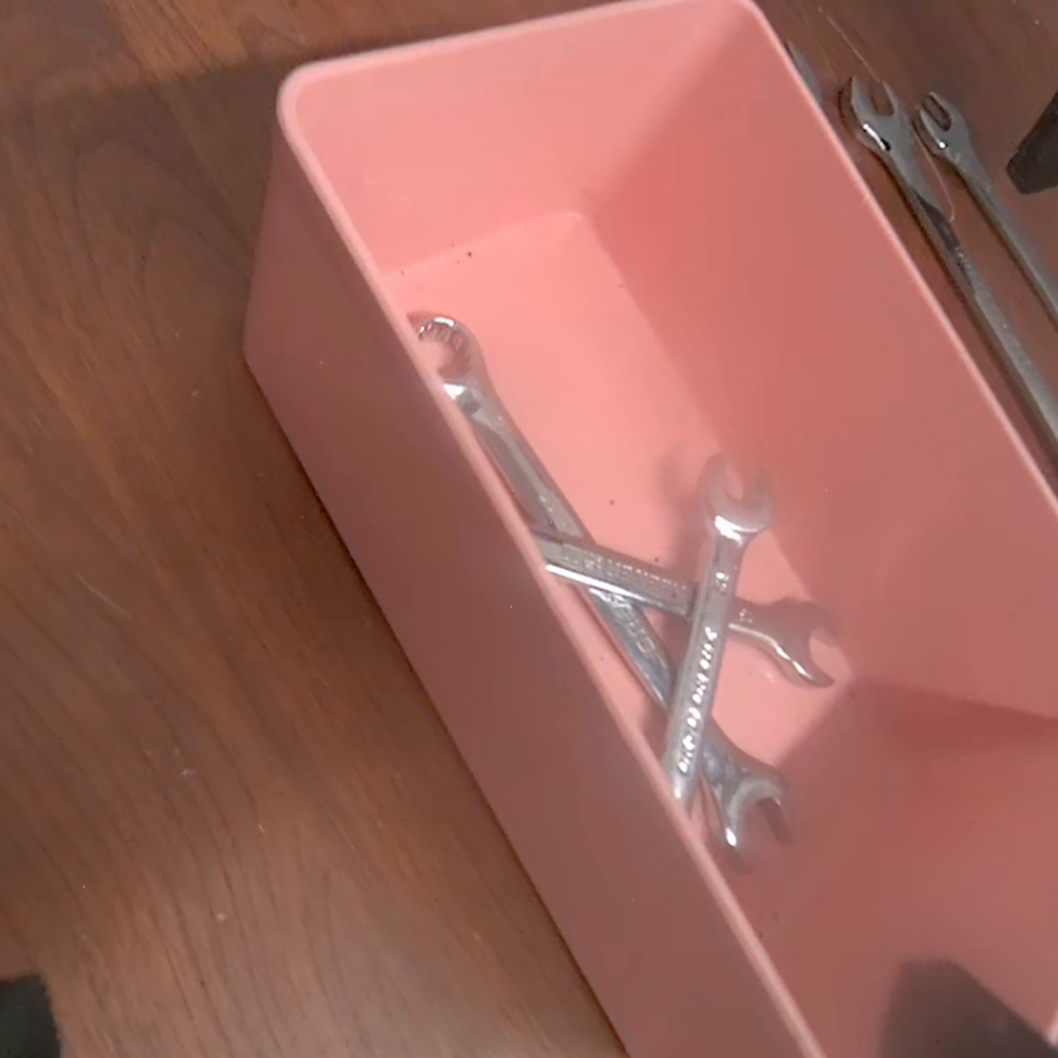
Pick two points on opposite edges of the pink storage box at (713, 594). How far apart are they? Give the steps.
Real size: about 16.8 cm
Edges: (455, 739), (1012, 427)
Size in the image = sqrt((1012 - 455)^2 + (739 - 427)^2) = 638 px
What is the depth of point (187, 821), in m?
0.199
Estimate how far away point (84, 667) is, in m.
0.199
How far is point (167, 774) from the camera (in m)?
0.200
